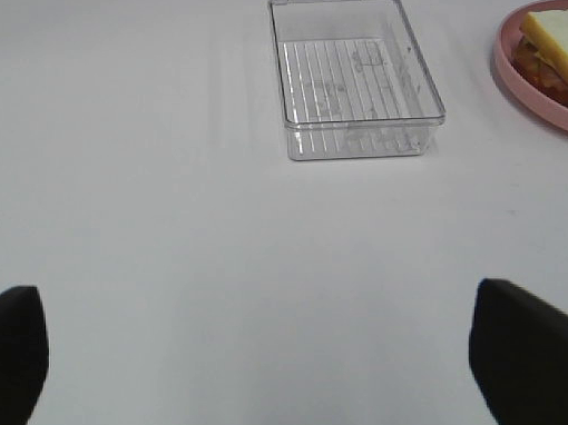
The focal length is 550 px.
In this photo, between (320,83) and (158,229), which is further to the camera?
(320,83)

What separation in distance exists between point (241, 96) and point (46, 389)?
0.306 metres

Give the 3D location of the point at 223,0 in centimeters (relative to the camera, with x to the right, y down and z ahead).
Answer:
(-7.1, -24.8, 62.8)

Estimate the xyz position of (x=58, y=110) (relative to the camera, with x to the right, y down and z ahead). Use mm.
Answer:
(-213, -96, 507)

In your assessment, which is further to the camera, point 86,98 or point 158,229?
point 86,98

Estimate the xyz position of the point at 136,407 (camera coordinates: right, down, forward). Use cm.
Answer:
(-9.2, 12.1, 34.9)

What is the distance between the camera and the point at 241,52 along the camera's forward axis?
57.0 cm

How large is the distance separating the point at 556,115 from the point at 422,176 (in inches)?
5.50

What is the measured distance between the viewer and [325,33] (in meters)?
0.585

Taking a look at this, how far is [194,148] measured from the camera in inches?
19.06

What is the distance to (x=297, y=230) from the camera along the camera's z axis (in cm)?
43.6

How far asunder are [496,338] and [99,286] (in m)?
0.335

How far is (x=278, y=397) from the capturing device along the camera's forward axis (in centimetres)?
35.7

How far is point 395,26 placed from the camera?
0.550 m

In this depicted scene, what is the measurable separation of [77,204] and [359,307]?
237mm

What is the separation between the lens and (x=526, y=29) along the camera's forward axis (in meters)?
0.544

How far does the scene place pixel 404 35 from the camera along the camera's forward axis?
0.528 m

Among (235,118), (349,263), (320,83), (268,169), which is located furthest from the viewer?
(320,83)

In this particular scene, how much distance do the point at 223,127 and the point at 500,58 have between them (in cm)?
28.4

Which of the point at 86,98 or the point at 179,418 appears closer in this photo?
the point at 179,418

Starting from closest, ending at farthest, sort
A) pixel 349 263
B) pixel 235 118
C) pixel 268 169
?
pixel 349 263
pixel 268 169
pixel 235 118

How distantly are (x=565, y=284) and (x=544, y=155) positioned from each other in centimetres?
13.2

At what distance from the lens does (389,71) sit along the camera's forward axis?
1.835 feet
